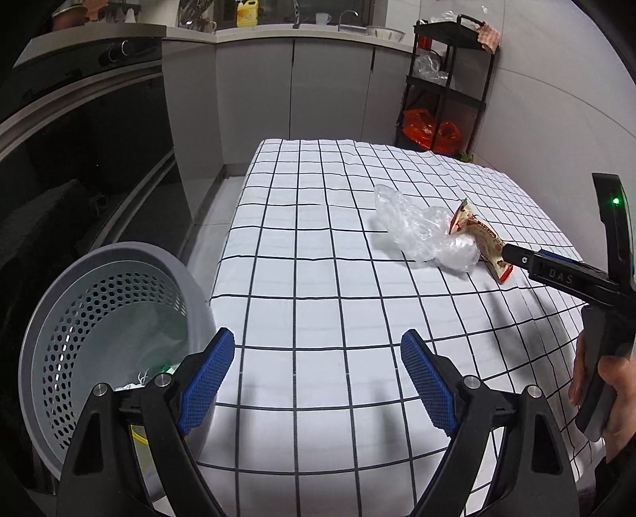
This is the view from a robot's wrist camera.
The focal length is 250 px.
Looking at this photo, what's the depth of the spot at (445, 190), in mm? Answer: around 378 mm
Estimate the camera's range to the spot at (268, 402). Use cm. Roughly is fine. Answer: around 15 cm
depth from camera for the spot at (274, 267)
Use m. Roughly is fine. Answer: around 0.23 m
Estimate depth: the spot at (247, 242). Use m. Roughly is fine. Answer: around 0.25 m
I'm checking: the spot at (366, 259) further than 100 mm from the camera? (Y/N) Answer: Y
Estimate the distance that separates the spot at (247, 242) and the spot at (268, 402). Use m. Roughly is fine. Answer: around 0.16 m
